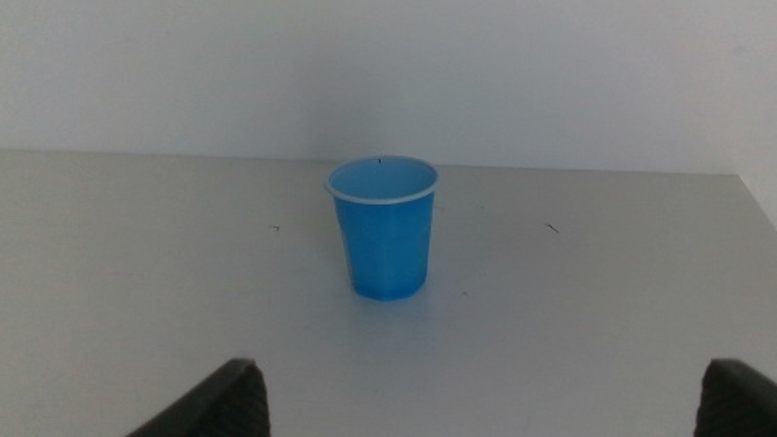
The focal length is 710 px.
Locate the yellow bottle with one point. yellow bottle not visible
